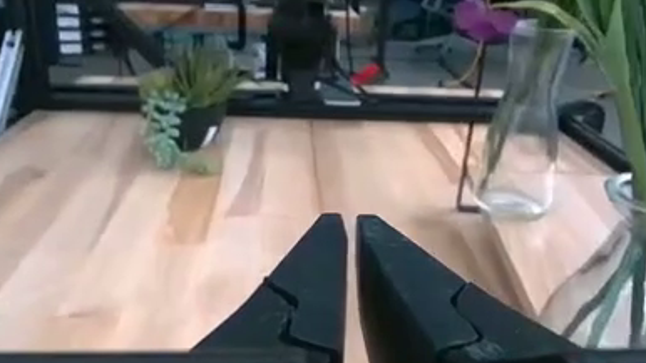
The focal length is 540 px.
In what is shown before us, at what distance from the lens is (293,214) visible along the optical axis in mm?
504

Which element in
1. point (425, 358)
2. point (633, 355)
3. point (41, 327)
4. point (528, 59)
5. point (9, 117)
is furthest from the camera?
point (9, 117)

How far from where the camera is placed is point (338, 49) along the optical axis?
0.742 m

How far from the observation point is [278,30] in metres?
0.708

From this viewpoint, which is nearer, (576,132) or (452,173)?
(452,173)

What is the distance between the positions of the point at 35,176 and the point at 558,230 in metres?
0.484

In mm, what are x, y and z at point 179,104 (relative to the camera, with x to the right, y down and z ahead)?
(-156, -84, 584)

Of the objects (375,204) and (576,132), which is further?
(576,132)

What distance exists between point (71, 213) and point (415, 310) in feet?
1.551

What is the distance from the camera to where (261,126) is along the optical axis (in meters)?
0.711

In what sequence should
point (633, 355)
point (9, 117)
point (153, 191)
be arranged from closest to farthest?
point (633, 355) → point (153, 191) → point (9, 117)

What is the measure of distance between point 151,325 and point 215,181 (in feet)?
0.728

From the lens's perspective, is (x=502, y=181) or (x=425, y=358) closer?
(x=425, y=358)

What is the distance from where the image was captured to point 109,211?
1.592 ft

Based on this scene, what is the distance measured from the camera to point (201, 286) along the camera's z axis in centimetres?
39.6

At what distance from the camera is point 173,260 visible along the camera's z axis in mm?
424

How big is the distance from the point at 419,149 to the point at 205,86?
26.7 cm

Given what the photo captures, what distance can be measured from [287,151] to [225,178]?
0.323 ft

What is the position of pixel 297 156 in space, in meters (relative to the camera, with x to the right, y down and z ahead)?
(-0.030, -0.030, 0.629)

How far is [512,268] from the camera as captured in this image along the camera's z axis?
0.373m

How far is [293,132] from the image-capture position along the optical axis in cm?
69.8

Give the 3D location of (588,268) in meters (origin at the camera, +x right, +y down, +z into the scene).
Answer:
(0.120, 0.039, 0.250)

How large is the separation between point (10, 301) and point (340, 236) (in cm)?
35.4
